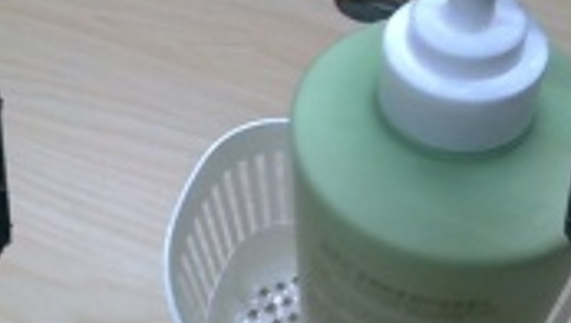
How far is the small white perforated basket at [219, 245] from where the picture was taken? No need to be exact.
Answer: 13 in, roughly.
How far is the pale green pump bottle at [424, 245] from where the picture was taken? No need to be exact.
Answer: 6 in, roughly.
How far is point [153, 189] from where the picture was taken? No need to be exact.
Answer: 16 in, roughly.
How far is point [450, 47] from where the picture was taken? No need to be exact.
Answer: 6 in, roughly.
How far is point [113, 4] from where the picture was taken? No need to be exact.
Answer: 19 in, roughly.
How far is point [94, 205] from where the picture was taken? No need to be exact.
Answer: 15 in, roughly.
